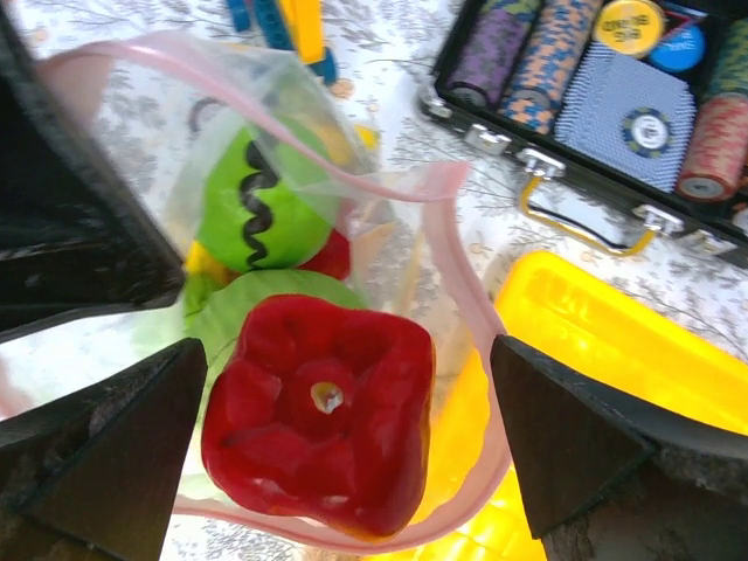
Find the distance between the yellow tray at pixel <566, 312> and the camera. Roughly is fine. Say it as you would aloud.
three hundred sixty-five millimetres

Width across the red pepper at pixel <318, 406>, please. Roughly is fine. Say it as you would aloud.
sixty-two millimetres

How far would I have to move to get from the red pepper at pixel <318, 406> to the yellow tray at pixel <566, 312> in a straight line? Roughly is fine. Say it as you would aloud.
two hundred eighty millimetres

